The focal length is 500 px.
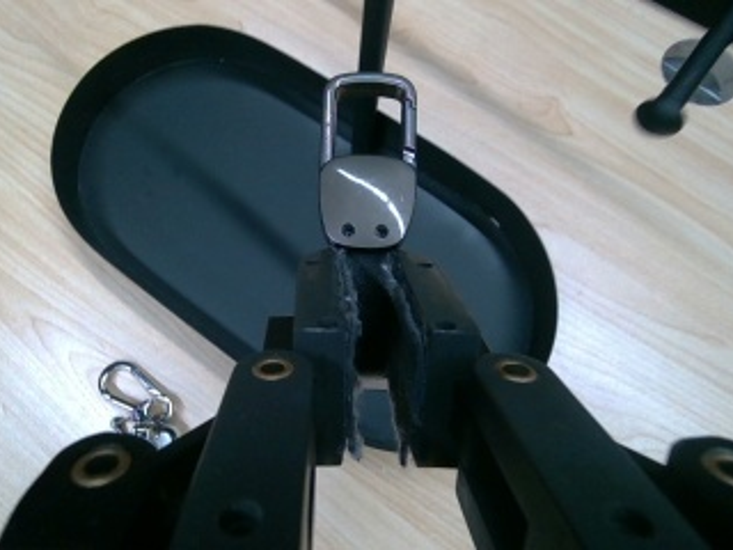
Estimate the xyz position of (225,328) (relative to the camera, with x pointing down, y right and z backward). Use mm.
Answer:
(30, -78, -271)

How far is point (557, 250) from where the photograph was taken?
11.71 inches

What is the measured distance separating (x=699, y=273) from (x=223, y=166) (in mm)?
284

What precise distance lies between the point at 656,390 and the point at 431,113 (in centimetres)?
20.3

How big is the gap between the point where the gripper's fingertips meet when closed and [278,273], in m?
0.17

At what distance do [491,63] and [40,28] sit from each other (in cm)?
29.8

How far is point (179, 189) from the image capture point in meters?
0.29

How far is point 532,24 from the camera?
33.5 centimetres

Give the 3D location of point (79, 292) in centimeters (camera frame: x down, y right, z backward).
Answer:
(1.0, -16.5, -27.1)

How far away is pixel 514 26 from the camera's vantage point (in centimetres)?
33.4

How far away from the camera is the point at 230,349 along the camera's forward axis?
262 mm

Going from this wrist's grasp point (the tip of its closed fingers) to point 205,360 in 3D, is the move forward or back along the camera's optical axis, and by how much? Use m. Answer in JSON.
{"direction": "forward", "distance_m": 0.155}

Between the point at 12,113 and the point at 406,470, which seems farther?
the point at 12,113

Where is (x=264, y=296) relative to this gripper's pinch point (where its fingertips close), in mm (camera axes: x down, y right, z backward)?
(6, -57, -164)

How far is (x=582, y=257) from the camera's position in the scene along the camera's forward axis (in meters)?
0.30

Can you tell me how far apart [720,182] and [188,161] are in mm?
320

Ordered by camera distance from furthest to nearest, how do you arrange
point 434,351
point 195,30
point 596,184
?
point 596,184 > point 195,30 > point 434,351

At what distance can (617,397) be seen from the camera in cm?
27.9

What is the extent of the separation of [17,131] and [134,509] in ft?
1.09

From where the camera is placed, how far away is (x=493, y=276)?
0.29 metres

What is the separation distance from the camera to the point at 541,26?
1.099ft

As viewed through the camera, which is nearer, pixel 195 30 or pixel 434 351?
pixel 434 351

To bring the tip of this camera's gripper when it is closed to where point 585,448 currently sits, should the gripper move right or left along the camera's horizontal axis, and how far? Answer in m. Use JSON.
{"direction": "right", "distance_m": 0.026}

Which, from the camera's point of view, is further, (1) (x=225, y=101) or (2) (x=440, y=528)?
(1) (x=225, y=101)

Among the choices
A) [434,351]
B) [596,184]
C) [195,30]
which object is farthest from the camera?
[596,184]

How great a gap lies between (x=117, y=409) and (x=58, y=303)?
0.07m

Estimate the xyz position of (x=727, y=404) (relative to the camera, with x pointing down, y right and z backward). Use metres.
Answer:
(0.069, 0.192, -0.282)
